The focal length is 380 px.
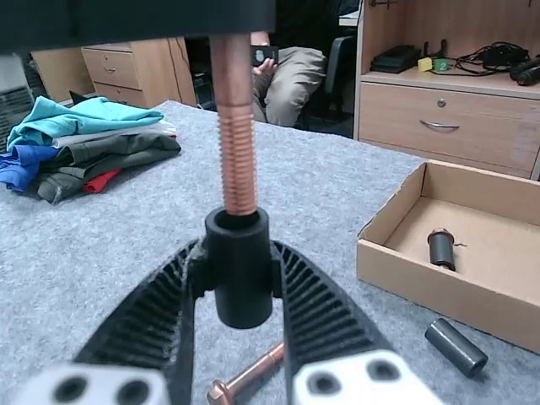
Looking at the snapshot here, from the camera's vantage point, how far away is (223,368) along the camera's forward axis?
0.847 ft

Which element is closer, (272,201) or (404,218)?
(404,218)

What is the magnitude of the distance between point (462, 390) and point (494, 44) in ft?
4.252

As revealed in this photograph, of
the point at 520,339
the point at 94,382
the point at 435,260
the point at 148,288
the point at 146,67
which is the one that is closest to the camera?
the point at 94,382

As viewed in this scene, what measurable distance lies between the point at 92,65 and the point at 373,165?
2.065m

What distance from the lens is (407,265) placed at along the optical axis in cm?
27.4

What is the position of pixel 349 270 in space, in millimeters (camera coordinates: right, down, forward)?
(70, 63, 323)

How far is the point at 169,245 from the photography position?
1.244 feet

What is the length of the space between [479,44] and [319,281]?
1.415 m

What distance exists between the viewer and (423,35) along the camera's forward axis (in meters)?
1.338

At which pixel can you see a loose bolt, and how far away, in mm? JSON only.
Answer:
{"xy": [246, 378], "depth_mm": 241}

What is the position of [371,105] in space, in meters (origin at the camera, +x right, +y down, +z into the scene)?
(0.362, -0.309, 1.320)

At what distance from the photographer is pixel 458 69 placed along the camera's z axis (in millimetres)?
1262

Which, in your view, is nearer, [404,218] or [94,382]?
[94,382]

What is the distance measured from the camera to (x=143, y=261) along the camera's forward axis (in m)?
0.363

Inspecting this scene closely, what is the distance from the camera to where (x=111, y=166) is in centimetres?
50.4

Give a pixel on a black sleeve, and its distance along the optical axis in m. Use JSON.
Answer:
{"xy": [240, 291], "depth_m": 0.120}

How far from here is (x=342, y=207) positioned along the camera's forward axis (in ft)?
1.322

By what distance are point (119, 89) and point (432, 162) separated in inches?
76.58
